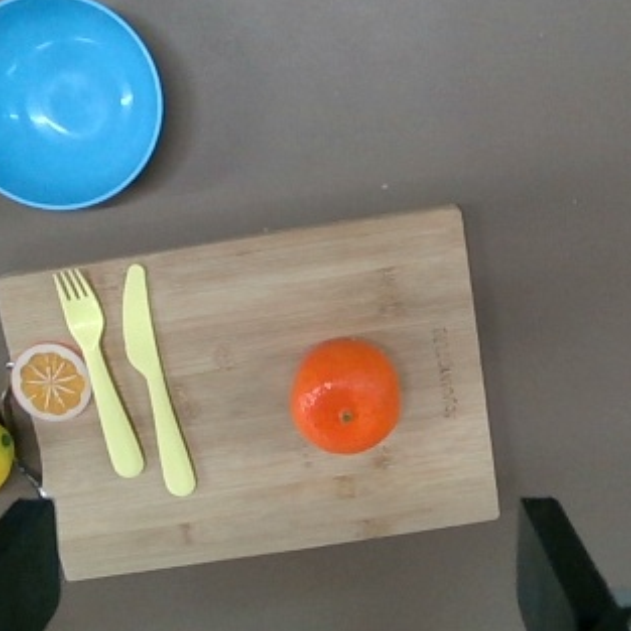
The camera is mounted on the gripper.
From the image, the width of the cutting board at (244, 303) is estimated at 32.2 cm.
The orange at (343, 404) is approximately 7.1 cm in width.
